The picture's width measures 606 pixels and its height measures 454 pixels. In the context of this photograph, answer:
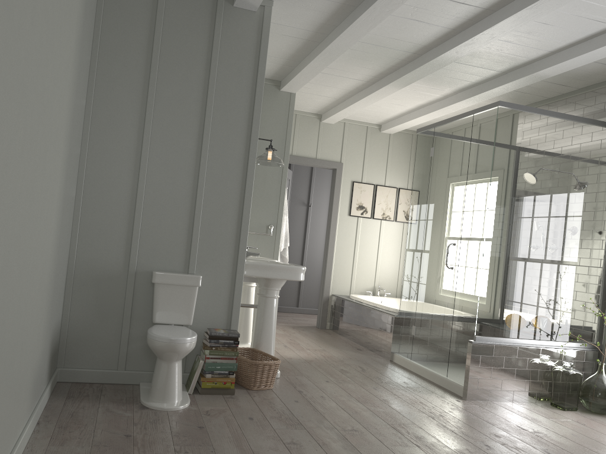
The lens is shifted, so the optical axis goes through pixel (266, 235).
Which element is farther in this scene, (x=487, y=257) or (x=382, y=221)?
(x=382, y=221)

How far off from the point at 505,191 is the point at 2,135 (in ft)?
12.3

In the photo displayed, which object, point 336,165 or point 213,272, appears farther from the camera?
point 336,165

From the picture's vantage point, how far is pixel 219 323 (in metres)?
3.69

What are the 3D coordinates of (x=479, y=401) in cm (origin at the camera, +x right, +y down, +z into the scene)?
(165, 129, 407)

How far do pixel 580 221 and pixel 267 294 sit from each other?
2.67 metres

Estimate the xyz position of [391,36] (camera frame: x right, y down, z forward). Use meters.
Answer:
(0.99, -1.57, 4.13)

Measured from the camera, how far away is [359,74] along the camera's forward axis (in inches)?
201

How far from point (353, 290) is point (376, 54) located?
3332 millimetres

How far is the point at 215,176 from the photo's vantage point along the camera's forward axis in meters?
3.67

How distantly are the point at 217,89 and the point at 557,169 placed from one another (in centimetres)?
283

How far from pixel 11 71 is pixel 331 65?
3.88 m

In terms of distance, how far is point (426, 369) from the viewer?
467cm

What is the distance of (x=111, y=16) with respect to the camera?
3481 mm

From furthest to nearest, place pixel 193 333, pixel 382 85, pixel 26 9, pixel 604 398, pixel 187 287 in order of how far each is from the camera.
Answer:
1. pixel 382 85
2. pixel 604 398
3. pixel 187 287
4. pixel 193 333
5. pixel 26 9

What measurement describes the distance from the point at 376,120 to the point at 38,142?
17.8 ft

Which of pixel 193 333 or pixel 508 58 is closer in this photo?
pixel 193 333

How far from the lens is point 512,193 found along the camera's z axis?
13.7 feet

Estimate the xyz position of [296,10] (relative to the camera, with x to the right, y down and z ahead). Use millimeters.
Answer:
(222, -1659, 3864)

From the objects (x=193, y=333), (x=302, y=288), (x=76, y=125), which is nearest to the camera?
(x=76, y=125)

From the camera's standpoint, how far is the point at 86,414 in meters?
2.90

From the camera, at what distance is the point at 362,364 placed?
16.2 ft

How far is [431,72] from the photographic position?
15.0ft
